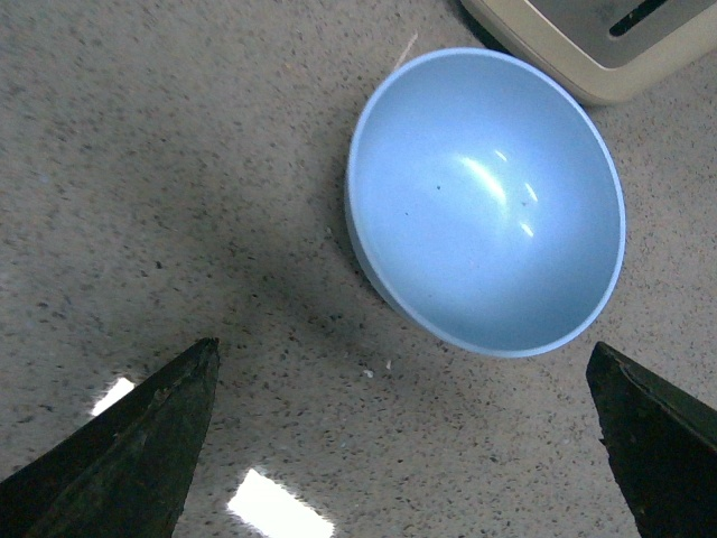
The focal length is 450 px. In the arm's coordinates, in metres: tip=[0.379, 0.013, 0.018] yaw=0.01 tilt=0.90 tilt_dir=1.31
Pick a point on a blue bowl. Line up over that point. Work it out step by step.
Blue bowl: pixel (486, 207)
Where the gripper would land: (298, 389)
Gap right in the picture ≈ 0.094 m
Gap up in the picture ≈ 0.099 m
Picture right, in the arm's axes = (cos(yaw), sin(yaw)) = (cos(0.01), sin(0.01)) = (1.000, 0.010)
Picture up, in the arm's axes = (-sin(yaw), cos(yaw)) = (-0.010, 1.000)
Move = gap right × picture right + gap up × picture up = 0.094 × (1.000, 0.010) + 0.099 × (-0.010, 1.000) = (0.093, 0.100) m
Goal = tip + move = (0.379, 0.013) + (0.093, 0.100) = (0.472, 0.113) m
Length of the move = √(0.093² + 0.100²) = 0.137 m
Already lined up (within 0.02 m)? 0.137 ≥ 0.02, so no
